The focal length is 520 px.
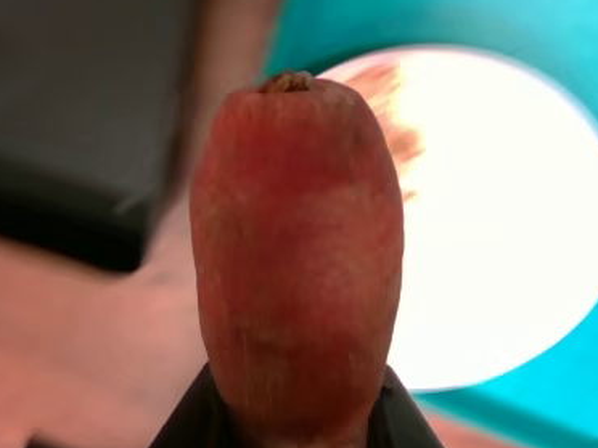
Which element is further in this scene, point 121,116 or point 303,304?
point 121,116

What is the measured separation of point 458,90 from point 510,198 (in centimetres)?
5.9

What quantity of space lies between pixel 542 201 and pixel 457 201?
40 millimetres

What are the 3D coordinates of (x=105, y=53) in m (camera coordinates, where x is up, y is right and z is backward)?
(0.086, -0.098, -0.259)

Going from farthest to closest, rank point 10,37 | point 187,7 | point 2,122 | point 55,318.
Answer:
point 55,318 > point 2,122 > point 10,37 > point 187,7

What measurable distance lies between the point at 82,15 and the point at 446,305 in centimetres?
24.1

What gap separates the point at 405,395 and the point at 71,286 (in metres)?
0.305

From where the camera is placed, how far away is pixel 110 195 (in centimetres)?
29.8

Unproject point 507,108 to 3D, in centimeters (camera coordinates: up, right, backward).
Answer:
(5.2, 9.4, -23.3)

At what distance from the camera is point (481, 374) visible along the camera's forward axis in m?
0.287

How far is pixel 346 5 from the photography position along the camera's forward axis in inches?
9.06

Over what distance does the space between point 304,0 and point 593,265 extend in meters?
0.187

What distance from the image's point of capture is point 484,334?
0.290 meters

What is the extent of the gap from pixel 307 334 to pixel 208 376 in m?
0.024

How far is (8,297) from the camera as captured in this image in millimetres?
352

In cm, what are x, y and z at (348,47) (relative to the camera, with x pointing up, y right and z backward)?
(8.2, 2.3, -23.8)

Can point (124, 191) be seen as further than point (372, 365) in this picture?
Yes

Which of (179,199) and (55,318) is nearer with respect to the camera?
(179,199)

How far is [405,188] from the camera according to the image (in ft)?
0.827

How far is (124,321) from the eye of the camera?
34.4 centimetres

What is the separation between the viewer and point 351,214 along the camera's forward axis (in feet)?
0.228

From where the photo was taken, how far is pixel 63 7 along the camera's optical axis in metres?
0.251

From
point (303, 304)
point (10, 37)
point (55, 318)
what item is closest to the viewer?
point (303, 304)
